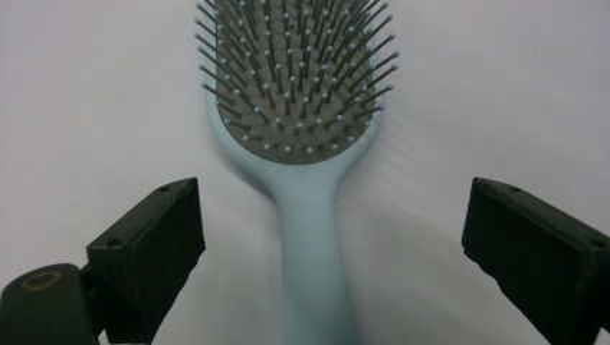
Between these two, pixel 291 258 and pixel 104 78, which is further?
pixel 104 78

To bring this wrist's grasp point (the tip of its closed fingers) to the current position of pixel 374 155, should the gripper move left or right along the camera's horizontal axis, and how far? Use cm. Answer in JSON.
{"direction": "right", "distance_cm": 2.2}

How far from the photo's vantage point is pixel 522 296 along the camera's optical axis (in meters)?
0.07

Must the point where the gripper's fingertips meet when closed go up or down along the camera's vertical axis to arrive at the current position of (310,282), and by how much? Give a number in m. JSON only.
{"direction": "down", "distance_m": 0.032}

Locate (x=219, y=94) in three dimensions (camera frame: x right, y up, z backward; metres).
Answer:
(-0.027, 0.025, -0.101)

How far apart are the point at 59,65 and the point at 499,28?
21.0 centimetres

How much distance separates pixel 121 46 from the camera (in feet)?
0.47

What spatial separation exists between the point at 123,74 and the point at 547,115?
0.644ft

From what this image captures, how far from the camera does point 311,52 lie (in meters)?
0.10

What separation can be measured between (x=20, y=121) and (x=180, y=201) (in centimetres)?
11.2

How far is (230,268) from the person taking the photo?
125 millimetres

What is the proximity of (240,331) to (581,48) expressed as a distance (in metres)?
0.20

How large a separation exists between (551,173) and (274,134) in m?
0.12

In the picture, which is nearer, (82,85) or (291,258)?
(291,258)

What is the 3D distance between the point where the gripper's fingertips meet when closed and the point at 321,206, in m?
0.007

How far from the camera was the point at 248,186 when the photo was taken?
0.435ft

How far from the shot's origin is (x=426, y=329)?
12.3 cm

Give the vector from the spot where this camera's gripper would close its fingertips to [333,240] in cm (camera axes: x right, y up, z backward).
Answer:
(0.2, -1.8, -0.1)

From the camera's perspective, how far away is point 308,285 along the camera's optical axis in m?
0.11

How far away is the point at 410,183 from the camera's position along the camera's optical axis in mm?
135

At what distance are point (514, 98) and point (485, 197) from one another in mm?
93

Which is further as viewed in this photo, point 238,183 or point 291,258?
point 238,183

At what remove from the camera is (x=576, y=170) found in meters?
0.14

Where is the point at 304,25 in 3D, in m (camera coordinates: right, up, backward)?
(0.000, 0.050, -0.106)

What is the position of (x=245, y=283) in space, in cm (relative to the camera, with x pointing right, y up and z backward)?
(-2.3, -4.4, -12.4)
